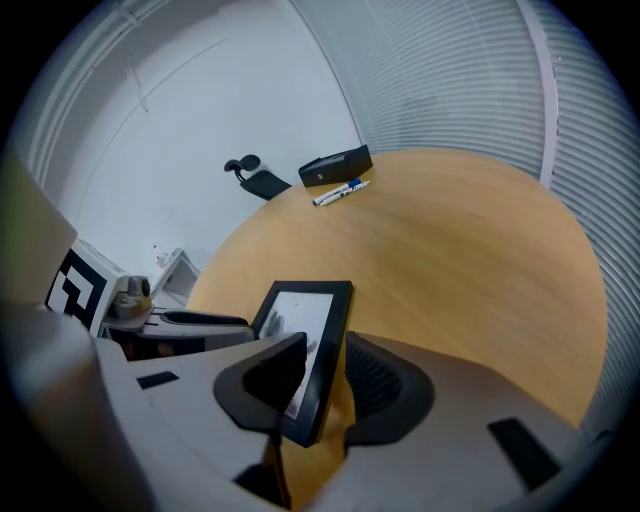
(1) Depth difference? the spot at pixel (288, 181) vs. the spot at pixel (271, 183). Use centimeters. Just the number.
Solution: 23.0
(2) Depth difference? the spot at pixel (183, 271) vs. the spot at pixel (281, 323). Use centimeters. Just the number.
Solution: 122.5
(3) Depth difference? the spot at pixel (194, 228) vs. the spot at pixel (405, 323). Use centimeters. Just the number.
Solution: 116.9
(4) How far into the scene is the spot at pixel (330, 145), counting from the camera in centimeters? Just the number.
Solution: 119.2
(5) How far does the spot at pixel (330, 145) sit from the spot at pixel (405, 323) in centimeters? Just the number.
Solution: 151.3
